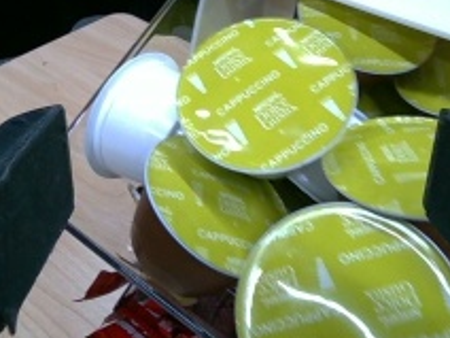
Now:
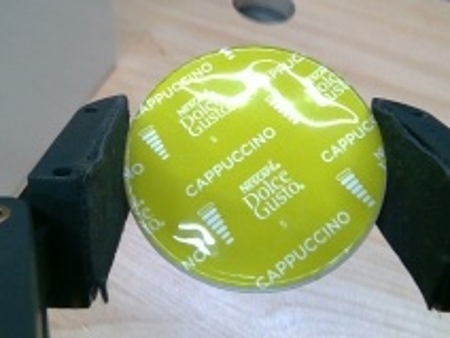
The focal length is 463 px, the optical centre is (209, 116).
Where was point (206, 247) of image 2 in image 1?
moved
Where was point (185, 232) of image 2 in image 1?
moved
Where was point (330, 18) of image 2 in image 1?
out of view
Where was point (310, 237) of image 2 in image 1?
moved
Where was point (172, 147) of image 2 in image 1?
moved
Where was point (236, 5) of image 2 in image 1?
out of view
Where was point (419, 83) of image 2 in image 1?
out of view
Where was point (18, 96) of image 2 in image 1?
out of view
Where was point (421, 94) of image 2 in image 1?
out of view
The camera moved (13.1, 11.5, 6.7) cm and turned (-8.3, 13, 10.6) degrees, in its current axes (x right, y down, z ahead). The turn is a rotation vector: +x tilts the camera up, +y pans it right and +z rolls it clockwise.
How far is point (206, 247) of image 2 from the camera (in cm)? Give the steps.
Match in image 1: it moved, so can't triangulate
Estimated depth: about 7.6 cm
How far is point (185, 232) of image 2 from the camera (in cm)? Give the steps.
Match in image 1: it moved, so can't triangulate
Estimated depth: about 7.7 cm
